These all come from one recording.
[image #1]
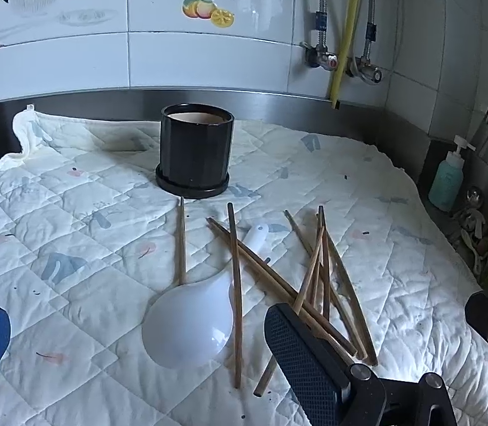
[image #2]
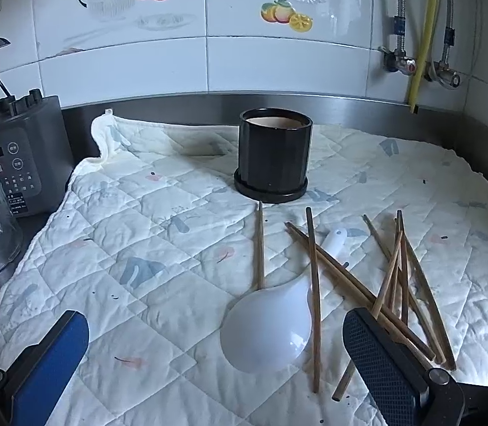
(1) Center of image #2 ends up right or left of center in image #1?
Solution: left
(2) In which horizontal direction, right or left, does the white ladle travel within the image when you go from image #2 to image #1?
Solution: left
